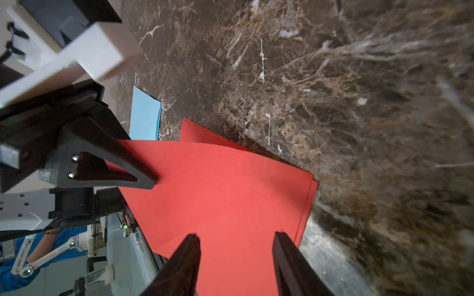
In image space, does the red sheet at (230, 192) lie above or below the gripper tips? Above
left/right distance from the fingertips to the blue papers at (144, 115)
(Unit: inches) 7.7 inches left
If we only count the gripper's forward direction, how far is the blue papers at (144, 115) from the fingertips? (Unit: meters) Approx. 0.279 meters
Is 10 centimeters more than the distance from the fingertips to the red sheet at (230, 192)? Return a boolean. True
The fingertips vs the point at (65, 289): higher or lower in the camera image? Higher
